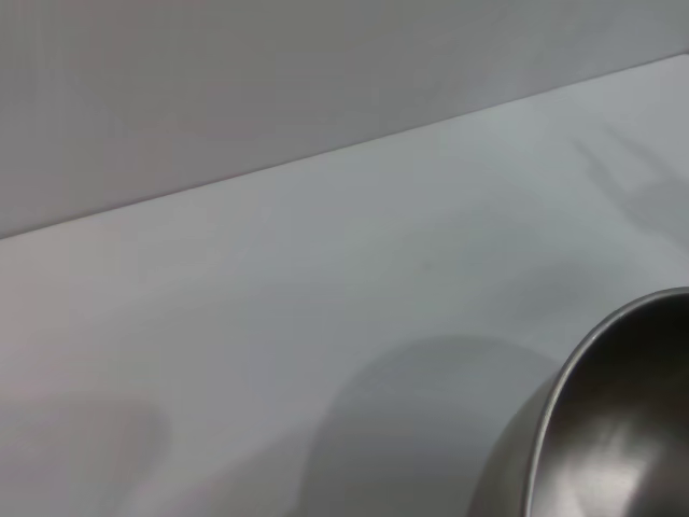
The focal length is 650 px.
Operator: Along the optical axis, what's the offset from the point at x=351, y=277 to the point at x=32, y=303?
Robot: -5.9 cm
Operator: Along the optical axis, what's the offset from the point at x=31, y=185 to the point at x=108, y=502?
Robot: -4.9 cm
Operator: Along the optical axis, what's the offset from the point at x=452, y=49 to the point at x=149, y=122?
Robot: -9.3 cm
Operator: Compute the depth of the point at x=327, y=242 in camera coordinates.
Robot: 39.9 cm
